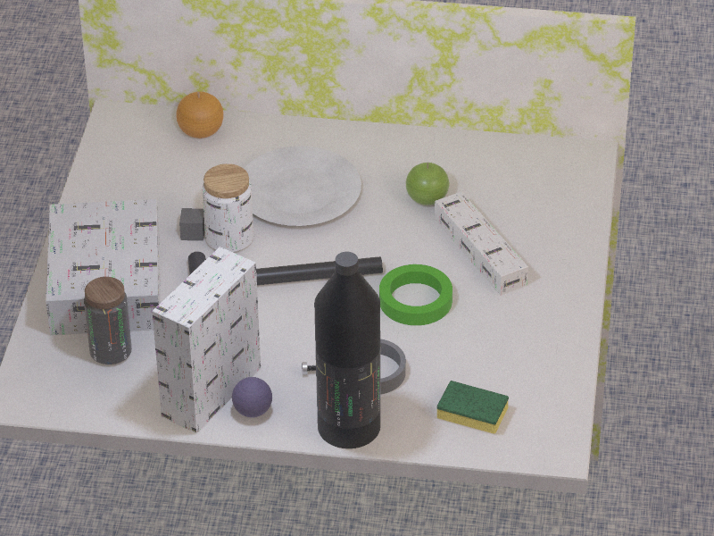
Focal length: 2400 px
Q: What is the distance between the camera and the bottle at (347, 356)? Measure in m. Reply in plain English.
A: 3.19m or so.
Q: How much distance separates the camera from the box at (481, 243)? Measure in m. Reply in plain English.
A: About 3.57m.
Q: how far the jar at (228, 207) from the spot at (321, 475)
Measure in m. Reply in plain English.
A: 0.86m or so.
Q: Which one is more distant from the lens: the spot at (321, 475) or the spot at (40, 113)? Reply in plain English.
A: That would be the spot at (40, 113).
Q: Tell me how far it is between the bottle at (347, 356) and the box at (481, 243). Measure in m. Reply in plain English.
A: 0.45m or so.
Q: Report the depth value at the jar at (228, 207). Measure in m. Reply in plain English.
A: Its depth is about 3.55m.
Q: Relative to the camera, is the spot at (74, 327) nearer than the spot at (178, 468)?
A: Yes
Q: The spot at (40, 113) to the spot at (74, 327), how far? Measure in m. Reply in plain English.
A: Looks like 1.66m.
